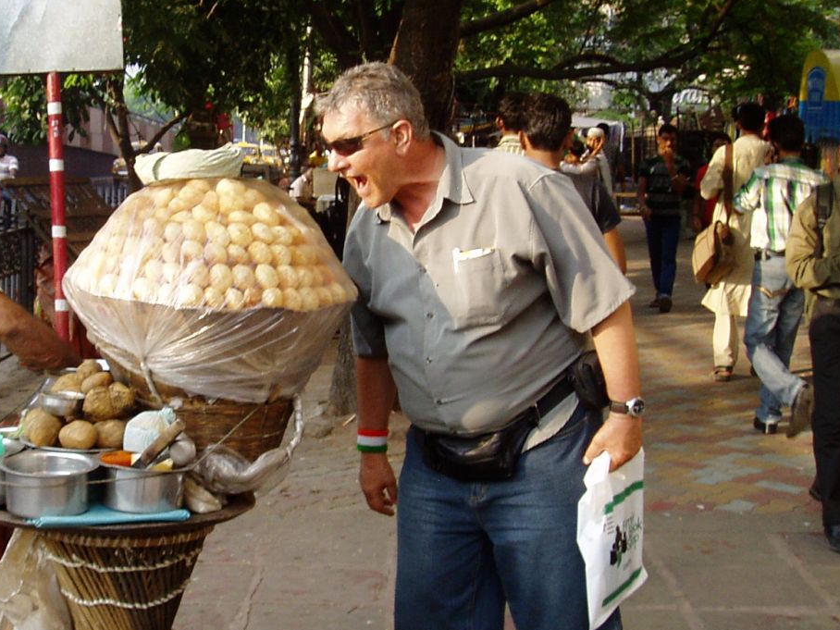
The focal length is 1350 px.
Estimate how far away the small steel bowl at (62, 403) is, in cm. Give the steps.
Edges: (36, 398), (82, 407)
Real span ~ 10.6 cm
Span in the image = sqrt((82 - 36)**2 + (407 - 398)**2) = 47 px
Distance = focal length * real span / span in the image = 1350 * 10.6 / 47 = 304.5 cm
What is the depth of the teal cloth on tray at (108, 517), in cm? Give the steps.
Edges: (28, 518), (189, 511)
Real span ~ 33.9 cm
Span in the image = sqrt((189 - 28)**2 + (518 - 511)**2) = 161 px
Distance = focal length * real span / span in the image = 1350 * 33.9 / 161 = 284.3 cm
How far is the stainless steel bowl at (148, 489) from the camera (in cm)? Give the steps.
Edges: (104, 488), (182, 492)
Real span ~ 16.6 cm
Span in the image = sqrt((182 - 104)**2 + (492 - 488)**2) = 78 px
Distance = focal length * real span / span in the image = 1350 * 16.6 / 78 = 287.3 cm
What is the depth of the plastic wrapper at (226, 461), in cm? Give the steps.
Edges: (194, 477), (303, 418)
Real span ~ 27.4 cm
Span in the image = sqrt((303 - 194)**2 + (477 - 418)**2) = 124 px
Distance = focal length * real span / span in the image = 1350 * 27.4 / 124 = 298.3 cm
